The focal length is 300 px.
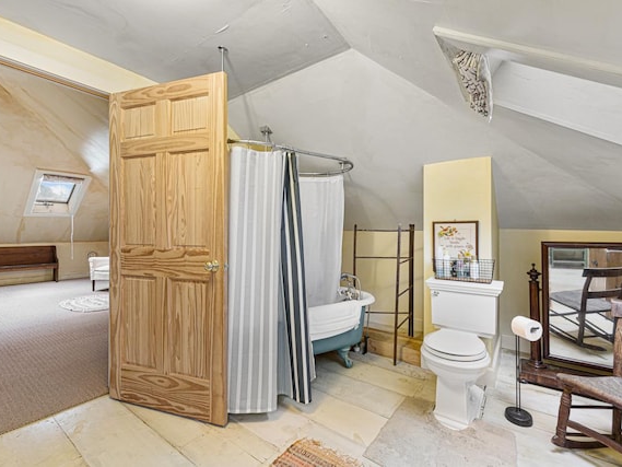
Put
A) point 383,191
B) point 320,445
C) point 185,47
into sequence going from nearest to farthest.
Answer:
point 320,445, point 185,47, point 383,191

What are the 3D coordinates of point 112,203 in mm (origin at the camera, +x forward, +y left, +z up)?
(2073, 1360, 202)

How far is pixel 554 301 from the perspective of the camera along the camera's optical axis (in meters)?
2.34

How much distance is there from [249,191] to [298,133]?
1128 millimetres

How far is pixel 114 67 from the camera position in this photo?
219 centimetres

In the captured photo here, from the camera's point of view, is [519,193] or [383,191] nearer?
[519,193]

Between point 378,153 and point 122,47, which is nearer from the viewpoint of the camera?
point 122,47

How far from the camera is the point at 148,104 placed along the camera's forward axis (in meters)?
1.98

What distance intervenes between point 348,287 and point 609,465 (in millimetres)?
2111

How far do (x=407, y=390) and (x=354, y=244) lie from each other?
159 centimetres

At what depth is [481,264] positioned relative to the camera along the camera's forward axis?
220 centimetres

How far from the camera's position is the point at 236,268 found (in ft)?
6.23

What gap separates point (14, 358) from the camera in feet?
8.72

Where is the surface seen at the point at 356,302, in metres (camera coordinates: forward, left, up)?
(2.57, -0.40, -0.60)

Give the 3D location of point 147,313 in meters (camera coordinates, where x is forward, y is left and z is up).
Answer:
(2.00, 1.08, -0.53)

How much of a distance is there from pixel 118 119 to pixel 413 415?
2.78 m

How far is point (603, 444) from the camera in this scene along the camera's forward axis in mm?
1525

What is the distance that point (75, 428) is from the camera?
70.2 inches

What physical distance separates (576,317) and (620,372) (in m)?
0.72

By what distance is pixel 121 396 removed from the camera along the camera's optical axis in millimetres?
2049

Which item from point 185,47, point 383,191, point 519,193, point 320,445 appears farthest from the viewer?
point 383,191

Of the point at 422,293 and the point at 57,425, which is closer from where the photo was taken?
the point at 57,425

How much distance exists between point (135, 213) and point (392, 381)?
7.45 ft
